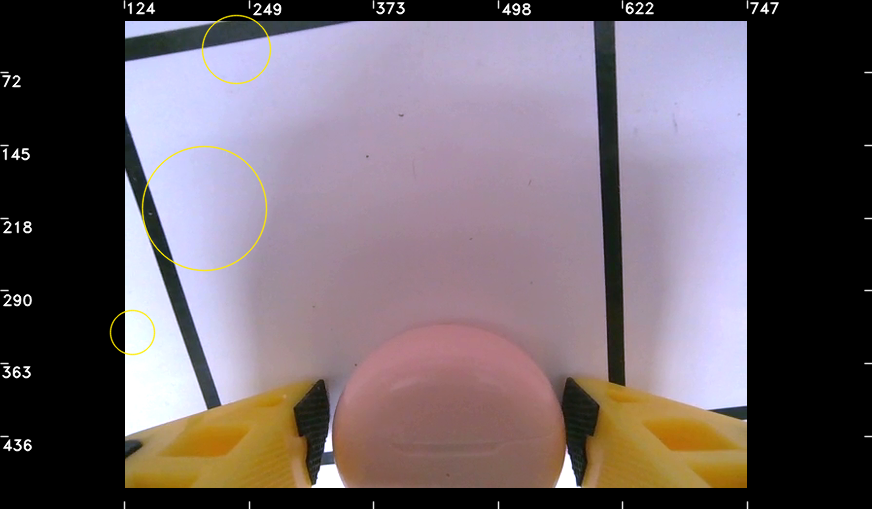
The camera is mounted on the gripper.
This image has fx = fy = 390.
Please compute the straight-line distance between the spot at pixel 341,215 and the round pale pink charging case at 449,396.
Around 0.044 m, point to point.
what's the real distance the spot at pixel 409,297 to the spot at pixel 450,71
Around 0.048 m.
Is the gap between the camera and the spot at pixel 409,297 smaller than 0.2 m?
yes
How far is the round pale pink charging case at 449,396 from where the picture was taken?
Roughly 0.076 m.
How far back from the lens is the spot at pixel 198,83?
0.077 m.
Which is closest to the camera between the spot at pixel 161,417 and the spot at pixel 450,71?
The spot at pixel 450,71, I think.
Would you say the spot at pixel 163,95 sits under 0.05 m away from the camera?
no
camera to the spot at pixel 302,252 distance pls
It's roughly 0.085 m from the lens.
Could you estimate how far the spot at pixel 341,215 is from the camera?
0.083 m from the camera.
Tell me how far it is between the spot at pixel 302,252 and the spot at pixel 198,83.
Looks like 0.039 m.
